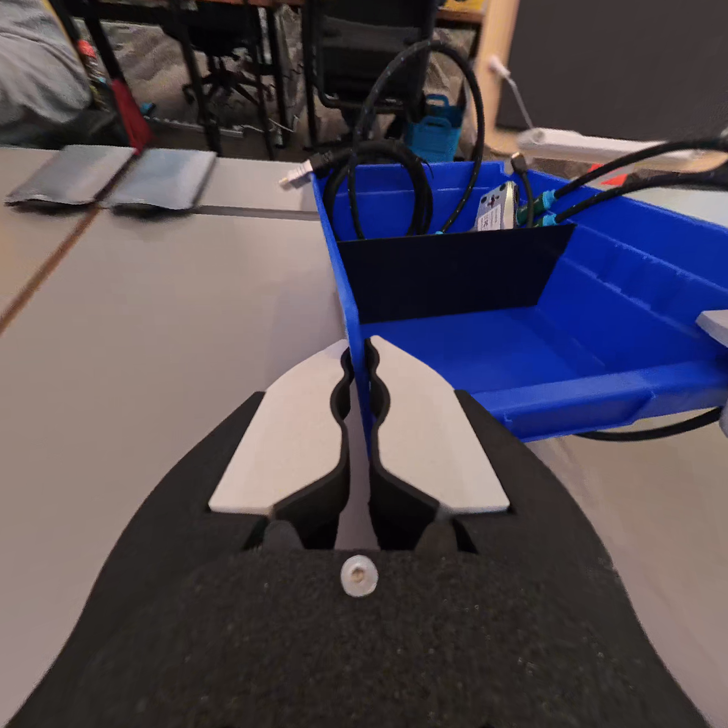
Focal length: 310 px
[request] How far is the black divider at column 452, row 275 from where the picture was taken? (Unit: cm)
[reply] The black divider at column 452, row 275 sits about 24.6 centimeters away.
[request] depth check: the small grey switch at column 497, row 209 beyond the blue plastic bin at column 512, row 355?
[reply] yes
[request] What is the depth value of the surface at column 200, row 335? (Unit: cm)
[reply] Around 31.9 centimeters.
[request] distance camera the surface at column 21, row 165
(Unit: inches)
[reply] 19.6 inches, roughly.
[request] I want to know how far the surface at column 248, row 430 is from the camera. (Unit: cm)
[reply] It's about 8.1 centimeters away.
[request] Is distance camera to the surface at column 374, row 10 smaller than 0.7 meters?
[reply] no
